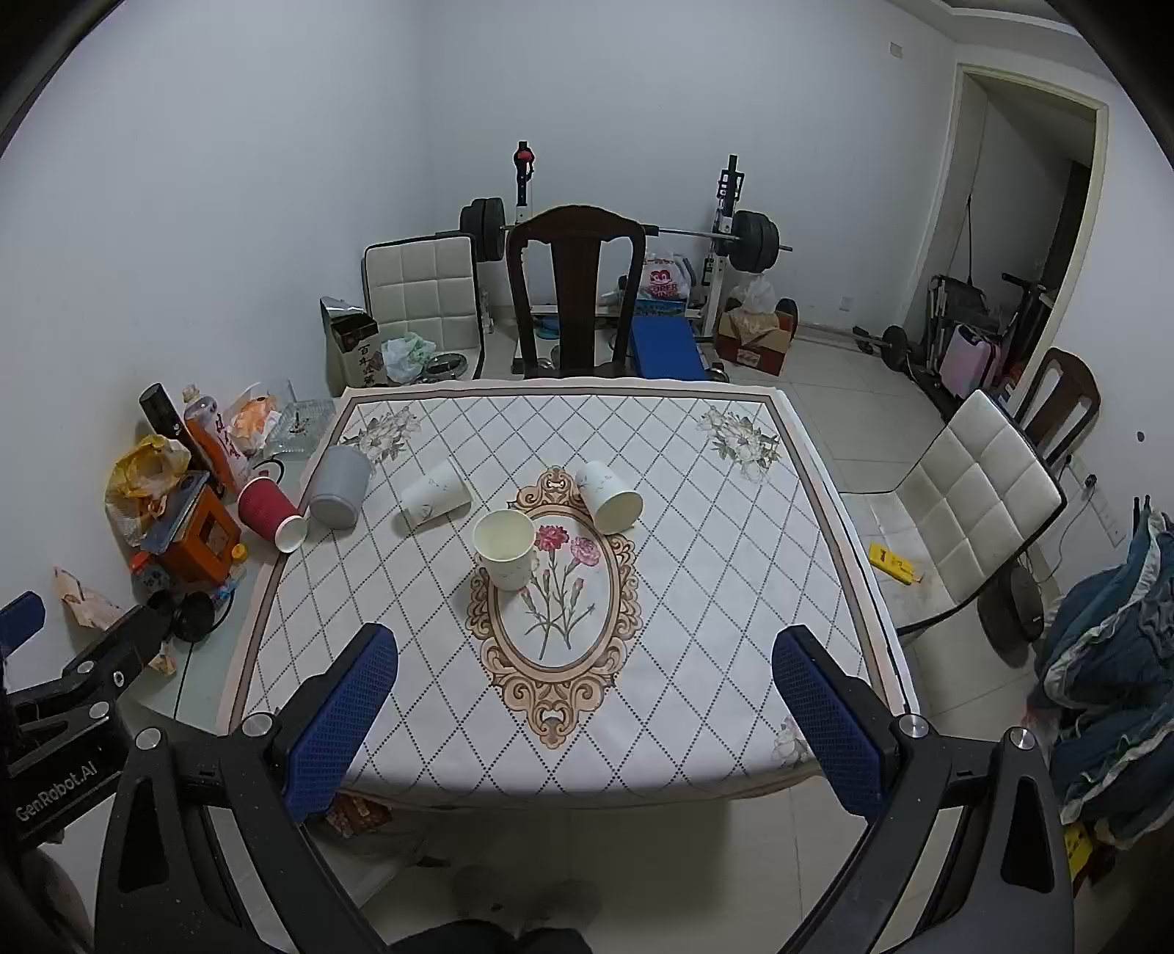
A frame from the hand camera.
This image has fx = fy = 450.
To get the white padded chair at (969, 500) to the horizontal middle of the wrist-camera image, which way does it need to be moved sideways?
Answer: left
compared to the dark wooden chair at (574, 290), is the red cup at (270, 512) closer to or farther from the camera?
Answer: closer
Starting at the cream paper cup at (505, 549) in the picture, would you move down or up to reach the dark wooden chair at (574, 290)?
Answer: up
In the photo, does the white padded chair at (969, 500) lie right or left of the white paper cup at (435, 494)?
Answer: right
